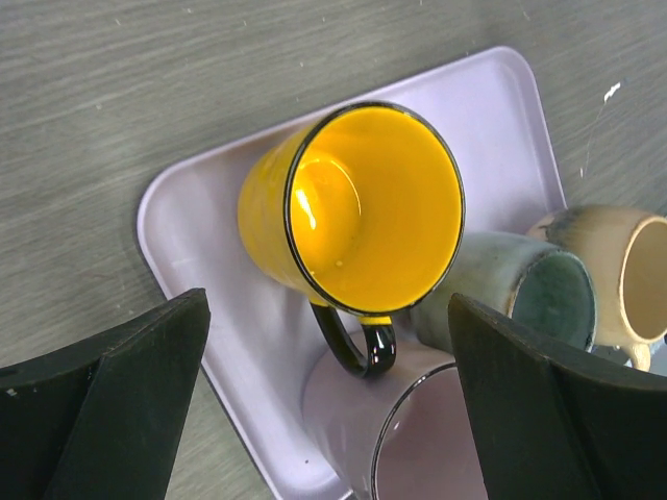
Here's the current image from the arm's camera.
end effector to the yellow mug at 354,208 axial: 0.09 m
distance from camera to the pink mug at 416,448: 0.25 m
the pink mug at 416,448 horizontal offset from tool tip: right by 0.05 m
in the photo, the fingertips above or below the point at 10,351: above
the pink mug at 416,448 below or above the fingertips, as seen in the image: below
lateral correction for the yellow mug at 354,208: right
